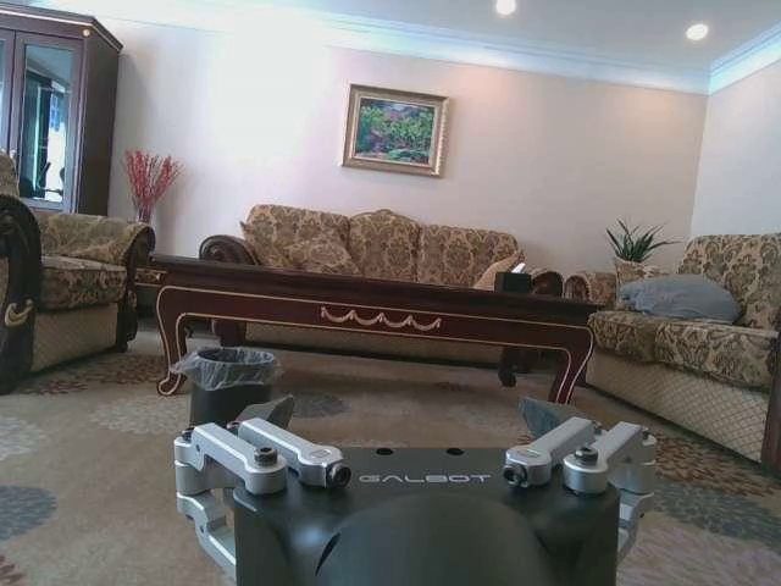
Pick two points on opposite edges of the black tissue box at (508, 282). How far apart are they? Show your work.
Physical size ≈ 14.9 cm
Edges: (494, 282), (531, 282)
Apparent size = 531 - 494 = 37 px
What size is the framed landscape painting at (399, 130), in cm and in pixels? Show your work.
Physical size ≈ 78.5 cm
Edges: (347, 125), (445, 136)
Apparent size = √((445 - 347)² + (136 - 125)²) = 99 px
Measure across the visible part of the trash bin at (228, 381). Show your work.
Physical size ≈ 23.6 cm
Edges: (191, 395), (277, 363)
Apparent size = √((277 - 191)² + (395 - 363)²) = 92 px
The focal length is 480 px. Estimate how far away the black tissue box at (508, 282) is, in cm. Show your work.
Depth = focal length · physical size / apparent size = 480 · 14.9 / 37 = 193.3 cm
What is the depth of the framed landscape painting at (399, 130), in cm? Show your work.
Depth = focal length · physical size / apparent size = 480 · 78.5 / 99 = 380.6 cm
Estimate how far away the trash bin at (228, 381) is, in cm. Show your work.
Depth = focal length · physical size / apparent size = 480 · 23.6 / 92 = 123.1 cm
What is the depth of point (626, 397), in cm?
227.8
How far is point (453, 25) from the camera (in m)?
3.685
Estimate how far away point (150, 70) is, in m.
3.665
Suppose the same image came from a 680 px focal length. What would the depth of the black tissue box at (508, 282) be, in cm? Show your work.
Depth = focal length · physical size / apparent size = 680 · 14.9 / 37 = 273.8 cm
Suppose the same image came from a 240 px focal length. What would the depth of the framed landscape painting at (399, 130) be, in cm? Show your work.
Depth = focal length · physical size / apparent size = 240 · 78.5 / 99 = 190.3 cm
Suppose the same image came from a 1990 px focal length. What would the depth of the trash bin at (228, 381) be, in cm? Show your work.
Depth = focal length · physical size / apparent size = 1990 · 23.6 / 92 = 510.5 cm
